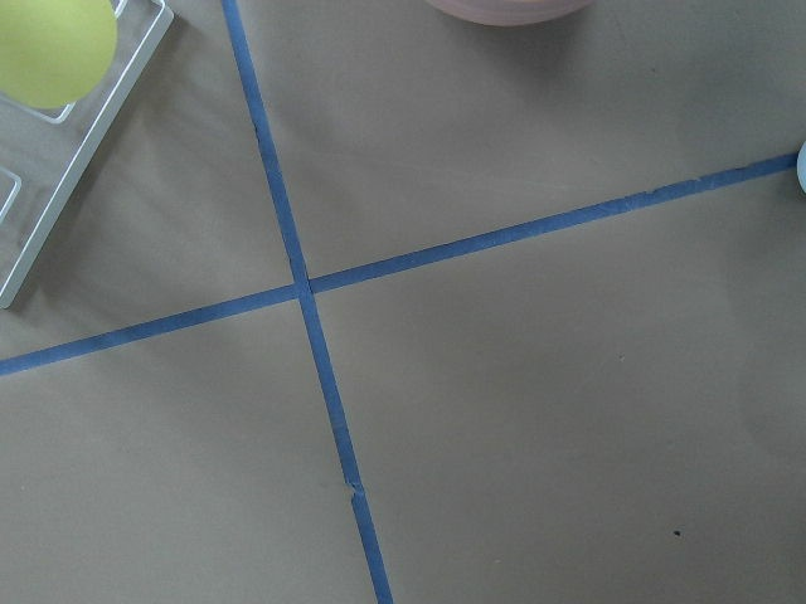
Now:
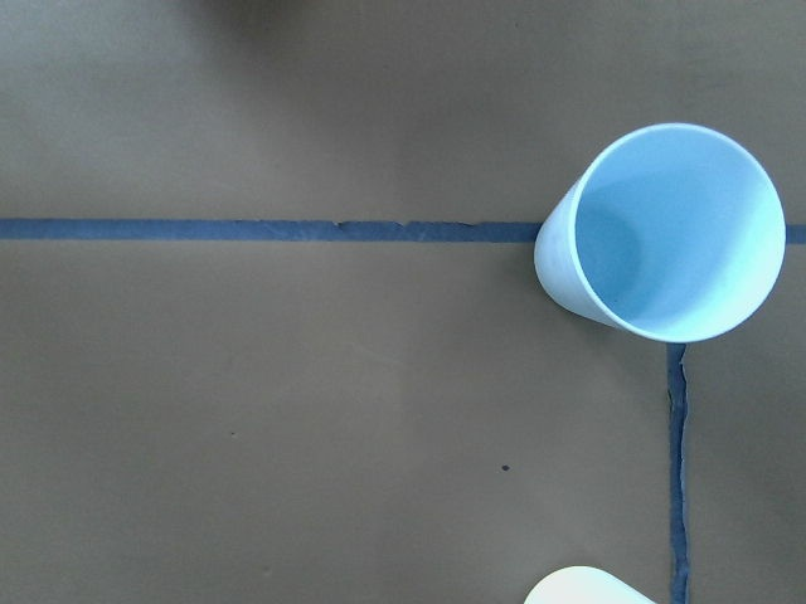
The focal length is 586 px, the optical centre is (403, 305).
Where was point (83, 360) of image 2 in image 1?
[503, 332]
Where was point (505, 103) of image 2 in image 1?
[746, 73]
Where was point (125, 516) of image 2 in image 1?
[561, 431]
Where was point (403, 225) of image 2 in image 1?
[697, 181]
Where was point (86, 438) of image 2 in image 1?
[520, 385]
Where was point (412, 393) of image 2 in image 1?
[735, 297]
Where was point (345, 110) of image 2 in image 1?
[634, 110]
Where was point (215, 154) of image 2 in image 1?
[553, 166]
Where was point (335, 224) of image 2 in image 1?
[649, 193]
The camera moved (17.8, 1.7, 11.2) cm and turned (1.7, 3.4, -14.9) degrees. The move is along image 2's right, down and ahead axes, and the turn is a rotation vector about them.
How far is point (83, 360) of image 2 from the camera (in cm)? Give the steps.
Same point in image 1: (503, 332)
Lens distortion: small
With the camera's turn undone = (503, 332) rotated by (-1.7, -3.4, 14.9) degrees = (456, 369)
Shift in x = 456 - 83 = 373 px
Pixels from centre = 456 - 403 = 53 px
Depth = (focal length * move right - pixels from centre * move ahead) / shift = (586 * 17.8 - 53 * 11.2) / 373 = (10430.8 - 593.6) / 373 = 9837.2 / 373 = 26.4 cm
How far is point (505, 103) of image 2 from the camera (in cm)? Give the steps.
Same point in image 1: (746, 73)
Lens distortion: small
With the camera's turn undone = (746, 73) rotated by (-1.7, -3.4, 14.9) degrees = (742, 187)
Shift in x = 742 - 505 = 237 px
Pixels from centre = 742 - 403 = 339 px
Depth = (focal length * move right - pixels from centre * move ahead) / shift = (586 * 17.8 - 339 * 11.2) / 237 = (10430.8 - 3796.8) / 237 = 6634 / 237 = 28.0 cm
